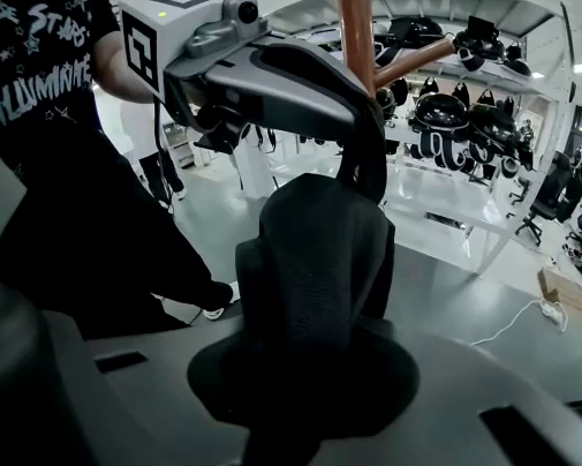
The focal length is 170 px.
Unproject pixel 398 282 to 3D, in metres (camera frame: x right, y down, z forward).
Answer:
(0.663, 0.317, 0.949)

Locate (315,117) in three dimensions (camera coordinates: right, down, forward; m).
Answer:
(0.012, -0.066, 0.086)

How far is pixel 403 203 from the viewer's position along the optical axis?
94.1cm

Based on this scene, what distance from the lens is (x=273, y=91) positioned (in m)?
0.080

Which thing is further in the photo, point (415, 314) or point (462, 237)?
point (462, 237)

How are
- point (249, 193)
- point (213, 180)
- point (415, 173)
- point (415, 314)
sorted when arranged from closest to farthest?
point (415, 314) < point (415, 173) < point (249, 193) < point (213, 180)

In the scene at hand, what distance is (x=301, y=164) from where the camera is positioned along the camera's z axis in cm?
165.2

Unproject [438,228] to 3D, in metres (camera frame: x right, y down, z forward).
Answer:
(1.378, -0.024, 1.295)

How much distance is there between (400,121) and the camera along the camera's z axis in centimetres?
82.0

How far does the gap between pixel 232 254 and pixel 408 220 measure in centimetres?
161.5

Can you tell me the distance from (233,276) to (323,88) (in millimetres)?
1238

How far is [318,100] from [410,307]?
1.104 metres

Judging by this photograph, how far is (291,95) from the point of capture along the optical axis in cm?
8.0

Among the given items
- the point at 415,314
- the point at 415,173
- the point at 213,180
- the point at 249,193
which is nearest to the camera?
the point at 415,314

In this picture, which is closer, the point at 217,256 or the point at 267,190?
the point at 217,256

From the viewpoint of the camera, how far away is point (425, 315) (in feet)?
2.451

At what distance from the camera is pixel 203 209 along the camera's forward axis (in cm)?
191.8

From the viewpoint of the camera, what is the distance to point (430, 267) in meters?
0.954

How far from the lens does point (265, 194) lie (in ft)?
6.240

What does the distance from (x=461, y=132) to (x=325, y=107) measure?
1046 mm

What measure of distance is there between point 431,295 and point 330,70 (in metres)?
1.194

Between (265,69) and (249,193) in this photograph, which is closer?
(265,69)

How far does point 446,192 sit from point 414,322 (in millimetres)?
895
